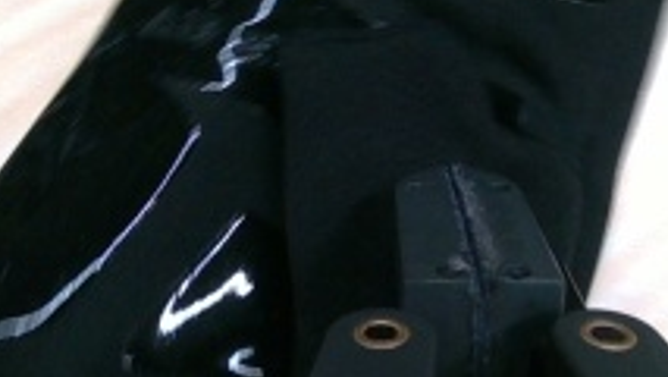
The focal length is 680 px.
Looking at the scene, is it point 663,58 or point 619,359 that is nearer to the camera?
point 619,359

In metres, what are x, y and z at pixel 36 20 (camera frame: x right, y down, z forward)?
(-0.060, -0.034, 0.143)

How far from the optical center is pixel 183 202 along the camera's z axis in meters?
0.100

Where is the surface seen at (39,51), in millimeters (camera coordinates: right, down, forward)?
(-58, -27, 140)

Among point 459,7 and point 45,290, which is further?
point 459,7

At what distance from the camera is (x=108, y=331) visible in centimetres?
9.5

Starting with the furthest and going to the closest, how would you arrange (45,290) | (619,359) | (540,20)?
1. (540,20)
2. (45,290)
3. (619,359)

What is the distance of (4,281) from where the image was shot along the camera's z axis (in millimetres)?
97

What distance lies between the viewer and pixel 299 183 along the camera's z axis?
0.101 metres

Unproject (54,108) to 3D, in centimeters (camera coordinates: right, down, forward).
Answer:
(-4.5, -1.3, 11.5)

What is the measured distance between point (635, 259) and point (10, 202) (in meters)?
0.099

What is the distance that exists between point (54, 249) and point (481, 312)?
60mm

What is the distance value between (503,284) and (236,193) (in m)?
0.042

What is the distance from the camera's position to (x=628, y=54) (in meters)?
0.116

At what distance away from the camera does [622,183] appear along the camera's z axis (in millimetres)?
115

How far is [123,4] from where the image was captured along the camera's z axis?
0.128m

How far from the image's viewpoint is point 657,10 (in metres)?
0.124

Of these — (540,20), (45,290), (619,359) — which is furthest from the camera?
(540,20)

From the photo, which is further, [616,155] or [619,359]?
[616,155]

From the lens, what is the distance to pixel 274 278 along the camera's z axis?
0.318ft

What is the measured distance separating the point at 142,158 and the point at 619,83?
79 mm

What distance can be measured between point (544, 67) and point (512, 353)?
0.056m

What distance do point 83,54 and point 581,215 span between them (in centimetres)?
9.6
